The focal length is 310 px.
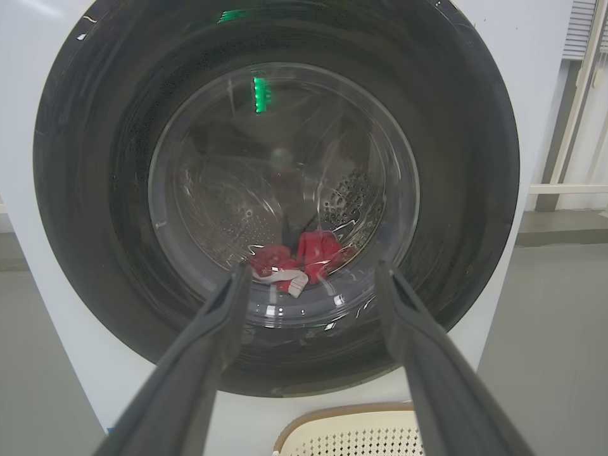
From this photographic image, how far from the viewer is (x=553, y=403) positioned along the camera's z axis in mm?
593

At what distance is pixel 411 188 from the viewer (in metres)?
0.339

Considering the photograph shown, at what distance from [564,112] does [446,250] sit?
1.127m

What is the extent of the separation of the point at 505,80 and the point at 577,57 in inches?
40.77

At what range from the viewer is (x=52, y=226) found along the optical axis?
0.287m

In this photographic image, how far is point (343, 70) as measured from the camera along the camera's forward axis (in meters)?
0.276

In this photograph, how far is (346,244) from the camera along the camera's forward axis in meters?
0.447

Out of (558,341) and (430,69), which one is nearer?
(430,69)

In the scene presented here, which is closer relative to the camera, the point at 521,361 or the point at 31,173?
the point at 31,173

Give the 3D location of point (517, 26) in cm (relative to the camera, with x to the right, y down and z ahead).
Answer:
(20.9, -19.8, 28.2)

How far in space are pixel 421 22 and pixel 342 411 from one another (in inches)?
19.59

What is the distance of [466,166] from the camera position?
0.984 ft

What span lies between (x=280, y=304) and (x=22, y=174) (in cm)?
32.1

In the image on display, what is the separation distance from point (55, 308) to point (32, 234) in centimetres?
9.9

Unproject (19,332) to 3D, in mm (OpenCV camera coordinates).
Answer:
(-759, 279, 814)

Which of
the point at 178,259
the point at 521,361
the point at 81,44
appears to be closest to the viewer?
the point at 81,44

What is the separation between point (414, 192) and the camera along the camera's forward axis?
1.100ft

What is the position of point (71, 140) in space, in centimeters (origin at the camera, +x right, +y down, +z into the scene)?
(-20.8, -7.8, 27.3)

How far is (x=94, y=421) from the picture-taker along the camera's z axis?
22.99 inches

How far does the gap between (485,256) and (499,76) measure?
0.597ft

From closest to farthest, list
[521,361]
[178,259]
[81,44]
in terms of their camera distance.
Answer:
[81,44]
[178,259]
[521,361]

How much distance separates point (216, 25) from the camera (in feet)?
0.797
